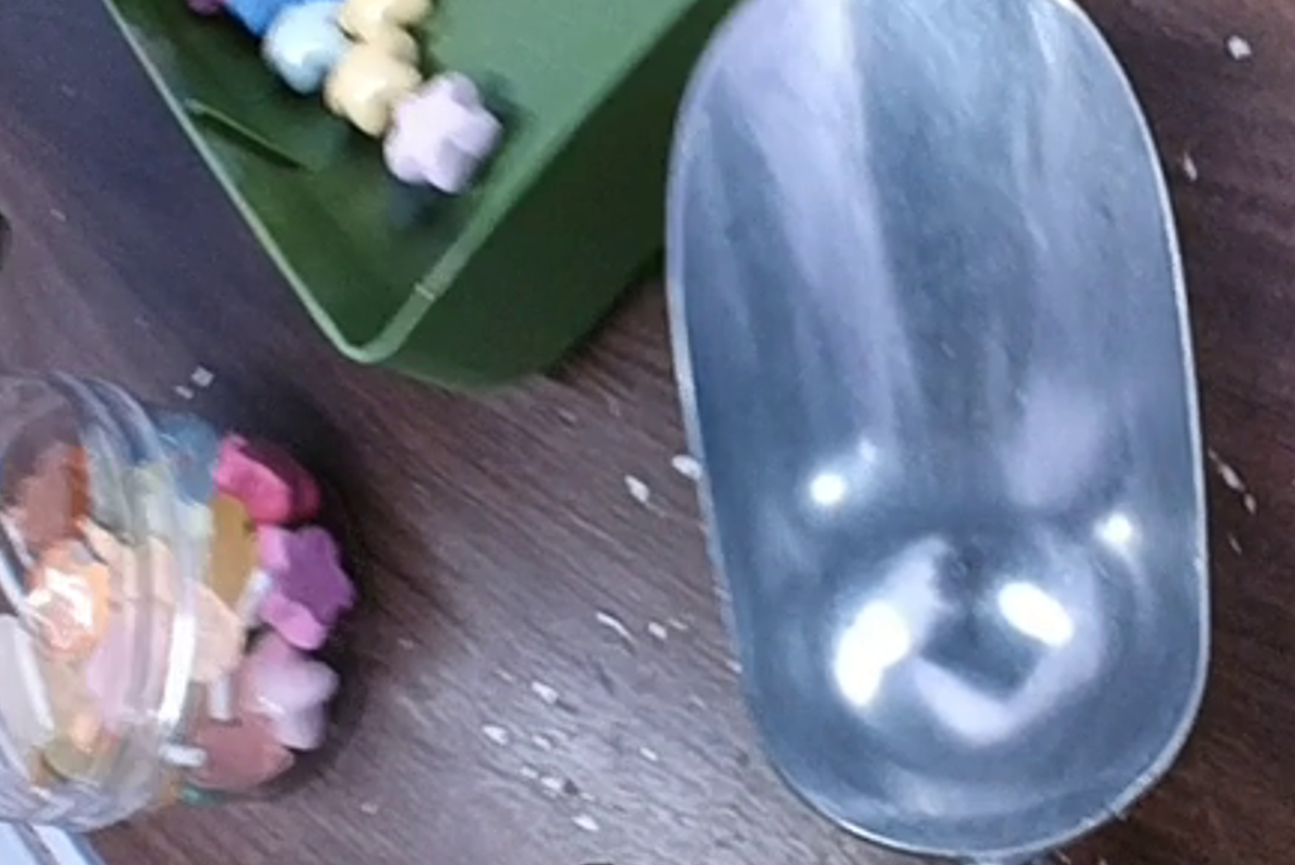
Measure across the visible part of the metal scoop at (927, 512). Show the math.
Actual size ≈ 5.7 cm
Endpoints: (714, 549), (1201, 467)
Size in pixels = √((1201 - 714)² + (549 - 467)²) = 494 px
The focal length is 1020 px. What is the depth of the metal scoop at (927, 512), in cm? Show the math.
Distance from the camera = focal length · actual size / size in pixels = 1020 · 5.7 / 494 = 11.8 cm
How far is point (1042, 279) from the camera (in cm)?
11.1
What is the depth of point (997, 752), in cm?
11.7
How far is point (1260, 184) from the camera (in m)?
0.15
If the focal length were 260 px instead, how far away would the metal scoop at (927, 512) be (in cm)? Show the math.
Distance from the camera = focal length · actual size / size in pixels = 260 · 5.7 / 494 = 3.0 cm
